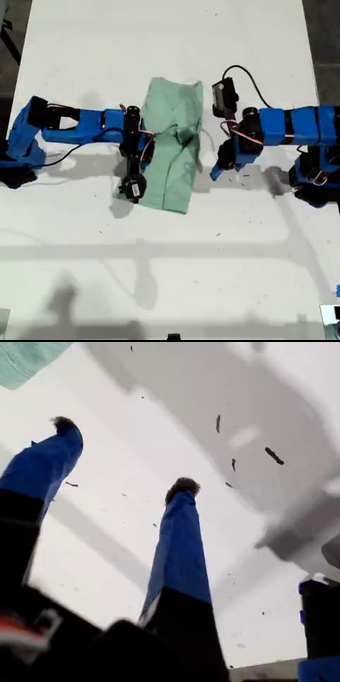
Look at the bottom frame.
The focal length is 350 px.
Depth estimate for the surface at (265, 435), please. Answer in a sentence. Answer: The camera's distance to the surface at (265, 435) comes out to 0.197 m.
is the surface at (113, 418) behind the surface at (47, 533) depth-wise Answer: No.
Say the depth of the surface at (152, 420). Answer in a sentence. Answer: From where the picture was taken, the surface at (152, 420) is about 0.210 m away.
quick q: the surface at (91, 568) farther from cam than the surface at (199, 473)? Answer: Yes.
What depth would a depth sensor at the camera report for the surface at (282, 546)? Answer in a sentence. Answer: The surface at (282, 546) has a depth from the camera of 0.253 m.
